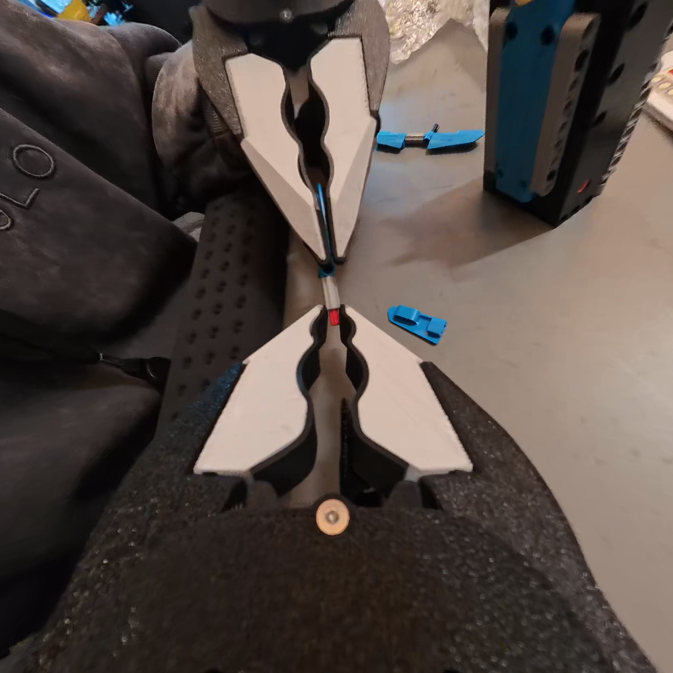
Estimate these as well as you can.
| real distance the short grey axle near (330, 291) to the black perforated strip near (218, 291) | 5.5 in |
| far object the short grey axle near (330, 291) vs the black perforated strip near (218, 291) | the black perforated strip |
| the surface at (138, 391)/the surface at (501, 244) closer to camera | the surface at (501, 244) |
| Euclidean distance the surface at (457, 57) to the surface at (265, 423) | 14.1 in |
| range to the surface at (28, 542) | 6.6 in |
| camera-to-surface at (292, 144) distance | 4.9 in |
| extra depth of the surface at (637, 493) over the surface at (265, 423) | 1.5 in |
